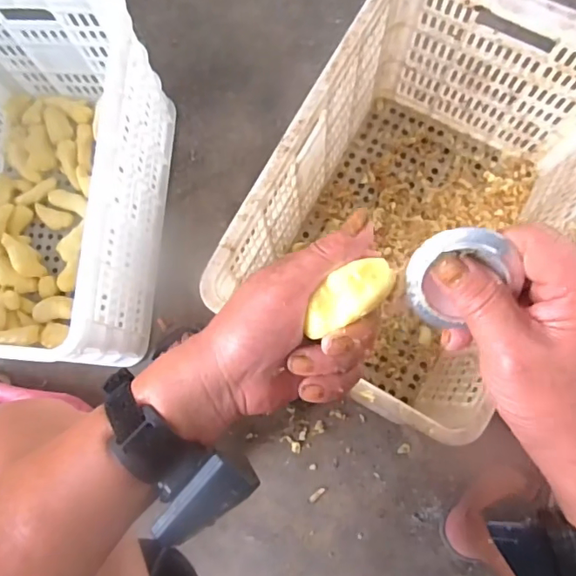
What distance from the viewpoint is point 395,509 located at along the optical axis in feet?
2.613

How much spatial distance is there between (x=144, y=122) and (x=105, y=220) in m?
0.204

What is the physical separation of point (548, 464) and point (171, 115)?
0.835 metres

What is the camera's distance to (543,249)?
27.4cm

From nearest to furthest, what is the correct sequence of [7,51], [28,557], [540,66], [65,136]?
[28,557]
[540,66]
[7,51]
[65,136]

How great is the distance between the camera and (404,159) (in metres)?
0.893

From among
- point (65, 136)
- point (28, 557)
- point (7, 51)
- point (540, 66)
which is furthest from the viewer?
point (65, 136)

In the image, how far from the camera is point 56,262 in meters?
0.869

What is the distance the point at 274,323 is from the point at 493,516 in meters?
0.178

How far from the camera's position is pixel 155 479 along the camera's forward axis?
0.306 m

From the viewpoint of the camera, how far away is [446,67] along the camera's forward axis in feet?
2.578

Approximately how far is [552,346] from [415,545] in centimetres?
64.6

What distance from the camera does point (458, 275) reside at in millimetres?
286

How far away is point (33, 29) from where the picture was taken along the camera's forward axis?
756mm

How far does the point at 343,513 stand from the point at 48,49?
0.865m

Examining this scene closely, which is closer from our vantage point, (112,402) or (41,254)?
(112,402)

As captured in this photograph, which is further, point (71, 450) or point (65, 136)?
point (65, 136)

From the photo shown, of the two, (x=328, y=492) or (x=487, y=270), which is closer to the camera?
(x=487, y=270)

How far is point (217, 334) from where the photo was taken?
1.009 feet

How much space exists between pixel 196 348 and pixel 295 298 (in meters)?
0.070

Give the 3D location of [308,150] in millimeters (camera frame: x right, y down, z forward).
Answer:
(24, -181, 693)

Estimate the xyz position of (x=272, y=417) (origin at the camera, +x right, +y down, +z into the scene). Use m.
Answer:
(-0.029, 0.219, 0.836)

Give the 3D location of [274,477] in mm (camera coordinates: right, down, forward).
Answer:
(-26, 313, 822)
